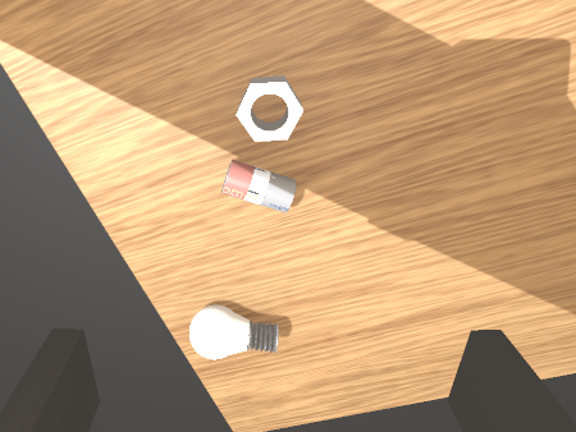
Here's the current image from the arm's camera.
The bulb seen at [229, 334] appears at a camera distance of 32.9 cm.
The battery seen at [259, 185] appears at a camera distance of 27.4 cm.
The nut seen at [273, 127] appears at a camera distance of 26.5 cm.
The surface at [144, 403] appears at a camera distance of 139.4 cm.
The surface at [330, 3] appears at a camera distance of 24.0 cm.
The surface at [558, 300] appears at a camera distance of 37.3 cm.
